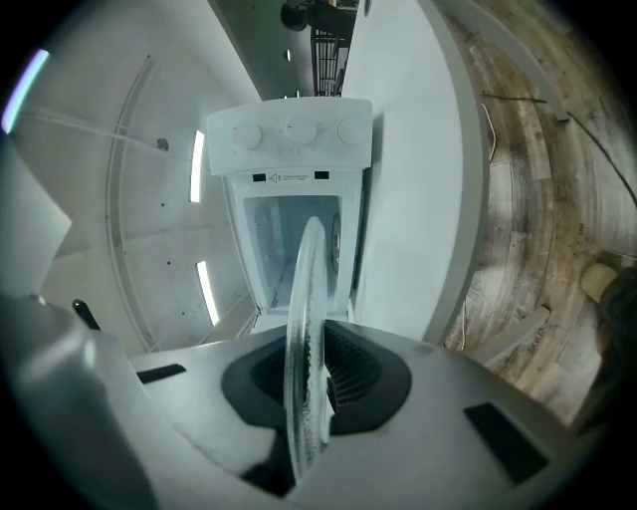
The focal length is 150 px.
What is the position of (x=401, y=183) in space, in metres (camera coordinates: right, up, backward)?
(0.085, 0.070, -0.140)

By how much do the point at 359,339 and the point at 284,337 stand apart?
4.4 centimetres

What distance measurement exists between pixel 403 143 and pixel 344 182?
0.111m

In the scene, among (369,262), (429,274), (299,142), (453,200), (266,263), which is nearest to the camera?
(453,200)

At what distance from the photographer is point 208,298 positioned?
2313 mm

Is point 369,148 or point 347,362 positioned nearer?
point 347,362

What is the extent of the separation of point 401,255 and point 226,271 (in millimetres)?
4514

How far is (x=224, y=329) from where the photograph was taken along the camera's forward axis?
3.041 metres

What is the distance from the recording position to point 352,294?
15.10 inches

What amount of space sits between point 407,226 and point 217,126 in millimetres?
271

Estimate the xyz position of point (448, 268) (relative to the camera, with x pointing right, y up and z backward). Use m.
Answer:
(0.083, -0.011, -0.081)

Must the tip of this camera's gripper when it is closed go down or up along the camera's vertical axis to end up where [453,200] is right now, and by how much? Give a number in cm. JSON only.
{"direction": "up", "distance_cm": 8.4}

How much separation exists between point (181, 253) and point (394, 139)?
355.5 cm

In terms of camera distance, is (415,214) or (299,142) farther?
(299,142)

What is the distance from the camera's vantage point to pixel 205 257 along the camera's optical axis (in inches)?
119.02

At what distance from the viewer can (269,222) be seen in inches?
17.33

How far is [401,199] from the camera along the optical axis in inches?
5.64

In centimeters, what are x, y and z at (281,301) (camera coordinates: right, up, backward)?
(-10.8, -13.8, -39.7)

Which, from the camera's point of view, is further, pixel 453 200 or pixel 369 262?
pixel 369 262

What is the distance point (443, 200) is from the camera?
0.272 feet

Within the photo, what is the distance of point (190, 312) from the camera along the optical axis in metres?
2.396

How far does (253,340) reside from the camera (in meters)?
0.074

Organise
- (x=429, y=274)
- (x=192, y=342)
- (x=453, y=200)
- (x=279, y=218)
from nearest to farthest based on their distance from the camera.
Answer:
(x=453, y=200) < (x=429, y=274) < (x=279, y=218) < (x=192, y=342)

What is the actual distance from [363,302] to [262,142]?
32.2 cm

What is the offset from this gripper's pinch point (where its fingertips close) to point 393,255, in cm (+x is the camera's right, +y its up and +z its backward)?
(9.3, 4.8, -6.2)

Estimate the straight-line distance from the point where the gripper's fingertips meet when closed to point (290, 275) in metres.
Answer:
0.416

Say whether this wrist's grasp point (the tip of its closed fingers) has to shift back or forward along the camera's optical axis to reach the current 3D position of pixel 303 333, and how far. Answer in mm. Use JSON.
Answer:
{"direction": "back", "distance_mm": 22}
